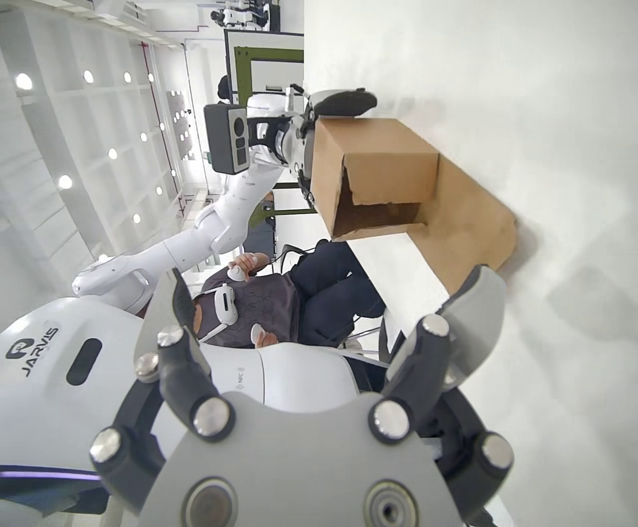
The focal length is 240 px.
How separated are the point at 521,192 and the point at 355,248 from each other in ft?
0.892

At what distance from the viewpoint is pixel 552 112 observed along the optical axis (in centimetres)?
9.6

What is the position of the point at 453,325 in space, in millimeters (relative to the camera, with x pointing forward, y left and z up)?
(72, -45, -22)

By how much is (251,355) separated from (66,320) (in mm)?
290

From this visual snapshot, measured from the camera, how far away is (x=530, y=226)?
114mm

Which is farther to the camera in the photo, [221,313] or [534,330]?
[221,313]

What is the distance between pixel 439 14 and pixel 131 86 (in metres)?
8.276

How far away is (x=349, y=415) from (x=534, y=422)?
0.143 meters

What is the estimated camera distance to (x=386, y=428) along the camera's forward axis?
5.1cm

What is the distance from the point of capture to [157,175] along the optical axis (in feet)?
21.691

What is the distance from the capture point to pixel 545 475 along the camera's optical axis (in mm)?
110

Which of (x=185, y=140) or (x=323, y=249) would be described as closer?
(x=323, y=249)

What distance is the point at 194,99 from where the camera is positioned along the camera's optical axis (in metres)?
6.291

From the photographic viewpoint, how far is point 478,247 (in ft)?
0.479

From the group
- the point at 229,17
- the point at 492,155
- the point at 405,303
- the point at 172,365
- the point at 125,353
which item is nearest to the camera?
the point at 172,365

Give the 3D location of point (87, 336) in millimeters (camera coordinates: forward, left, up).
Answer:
(327, 325, -119)

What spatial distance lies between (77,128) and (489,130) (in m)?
6.672

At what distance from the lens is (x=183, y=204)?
271.98 inches

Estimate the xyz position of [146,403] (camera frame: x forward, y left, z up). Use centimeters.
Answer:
(6.9, 5.0, -4.6)

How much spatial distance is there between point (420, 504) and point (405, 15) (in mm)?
292

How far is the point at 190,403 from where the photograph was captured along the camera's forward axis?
62mm

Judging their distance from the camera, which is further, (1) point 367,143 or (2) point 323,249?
(2) point 323,249

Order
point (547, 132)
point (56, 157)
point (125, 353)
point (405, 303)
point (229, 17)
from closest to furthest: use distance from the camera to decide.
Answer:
point (547, 132) → point (405, 303) → point (125, 353) → point (229, 17) → point (56, 157)
